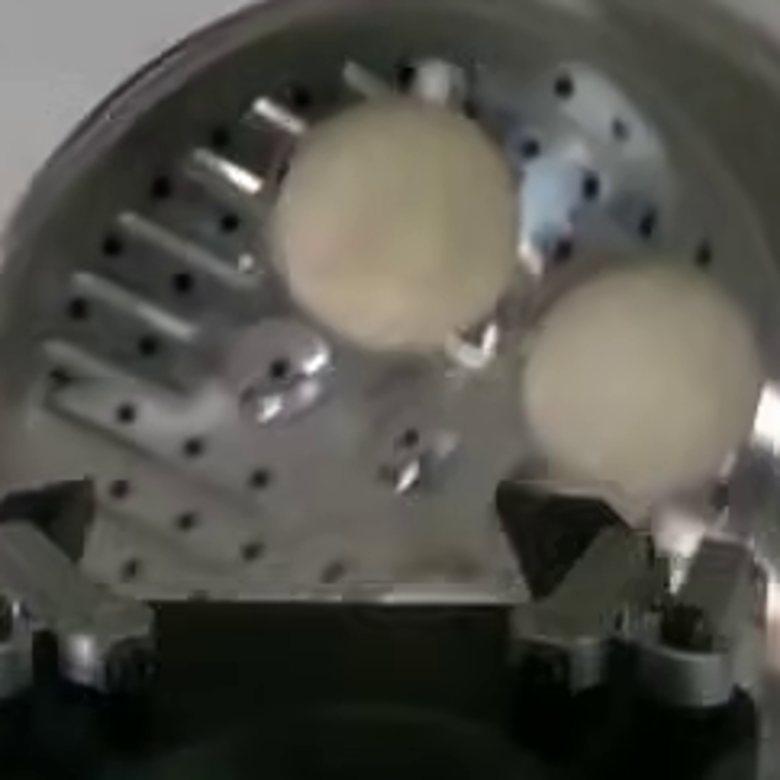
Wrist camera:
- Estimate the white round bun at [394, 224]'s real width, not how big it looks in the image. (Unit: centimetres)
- 7.2 centimetres
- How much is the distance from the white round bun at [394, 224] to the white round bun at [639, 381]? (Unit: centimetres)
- 9.3 centimetres
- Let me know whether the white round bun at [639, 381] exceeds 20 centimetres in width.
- no
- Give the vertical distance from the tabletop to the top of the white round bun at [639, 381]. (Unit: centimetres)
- 19.8 centimetres
